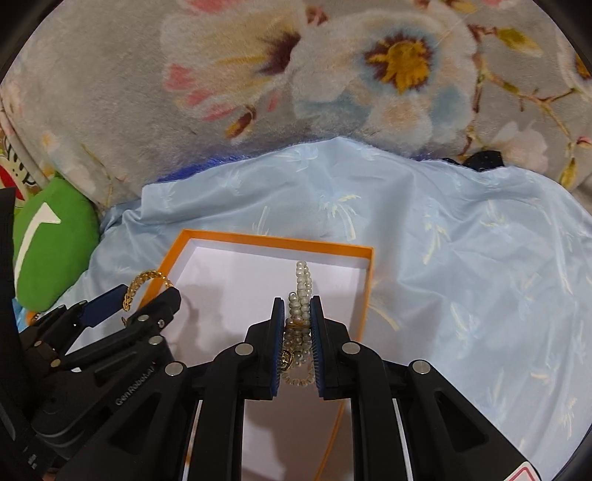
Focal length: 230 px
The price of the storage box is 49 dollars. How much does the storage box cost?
The storage box costs 49 dollars.
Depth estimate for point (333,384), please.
about 6.0 centimetres
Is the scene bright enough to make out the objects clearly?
Yes, the scene is lit well enough to see the objects clearly.
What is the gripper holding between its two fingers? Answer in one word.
Pearls
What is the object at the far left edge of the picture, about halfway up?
It is a rounded green plush object with a white mark on it.
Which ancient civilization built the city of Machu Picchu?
The Inca civilization built Machu Picchu.
